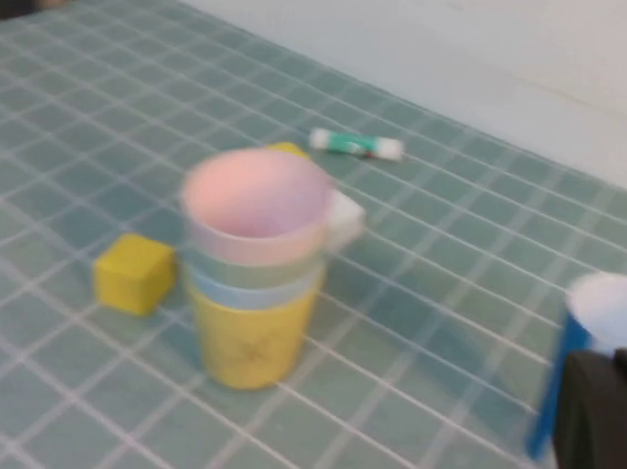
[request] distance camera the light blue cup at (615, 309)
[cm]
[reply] 32.8 cm
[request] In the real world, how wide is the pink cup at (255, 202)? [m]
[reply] 0.074 m
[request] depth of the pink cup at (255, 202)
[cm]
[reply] 37.9 cm
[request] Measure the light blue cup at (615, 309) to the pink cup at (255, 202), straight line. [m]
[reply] 0.197 m
